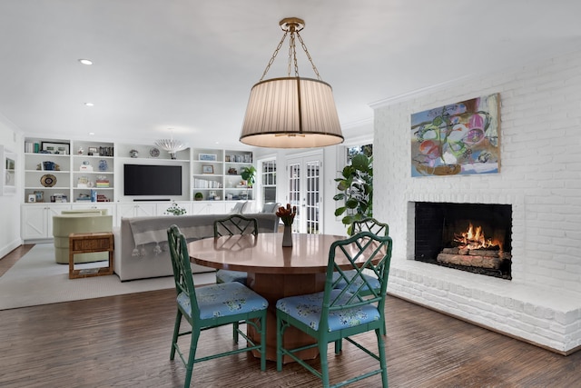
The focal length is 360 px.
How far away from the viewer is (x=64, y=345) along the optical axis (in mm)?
2605

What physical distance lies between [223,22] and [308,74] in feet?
4.36

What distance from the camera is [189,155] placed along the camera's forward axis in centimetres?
941

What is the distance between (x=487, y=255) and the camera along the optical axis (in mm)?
3762

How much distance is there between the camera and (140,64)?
3.37 meters

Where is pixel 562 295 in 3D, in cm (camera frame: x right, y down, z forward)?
(219, 82, 291)

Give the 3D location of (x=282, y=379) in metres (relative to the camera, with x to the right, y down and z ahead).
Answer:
(-0.05, 1.10, 2.16)

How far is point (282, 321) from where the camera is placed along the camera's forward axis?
2.21m

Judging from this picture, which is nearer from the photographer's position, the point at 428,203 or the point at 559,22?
the point at 559,22

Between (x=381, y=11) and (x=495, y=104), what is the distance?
1.79 m

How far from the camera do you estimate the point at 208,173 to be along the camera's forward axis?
31.6ft

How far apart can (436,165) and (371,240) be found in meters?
2.47

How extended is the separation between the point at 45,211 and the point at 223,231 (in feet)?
16.1

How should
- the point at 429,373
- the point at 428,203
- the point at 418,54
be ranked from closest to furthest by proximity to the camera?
the point at 429,373, the point at 418,54, the point at 428,203

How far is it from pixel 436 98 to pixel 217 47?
2490 mm

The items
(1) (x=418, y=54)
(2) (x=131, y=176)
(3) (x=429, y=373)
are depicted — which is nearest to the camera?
(3) (x=429, y=373)

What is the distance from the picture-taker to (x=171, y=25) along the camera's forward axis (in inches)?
102

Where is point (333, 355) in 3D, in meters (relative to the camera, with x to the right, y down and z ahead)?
(0.30, 1.11, 2.48)

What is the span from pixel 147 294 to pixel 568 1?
14.0 ft

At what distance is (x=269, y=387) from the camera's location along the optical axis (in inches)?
81.2

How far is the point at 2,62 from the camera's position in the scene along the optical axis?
333 centimetres

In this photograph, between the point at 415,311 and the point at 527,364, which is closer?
the point at 527,364

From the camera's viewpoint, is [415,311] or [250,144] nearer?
[250,144]
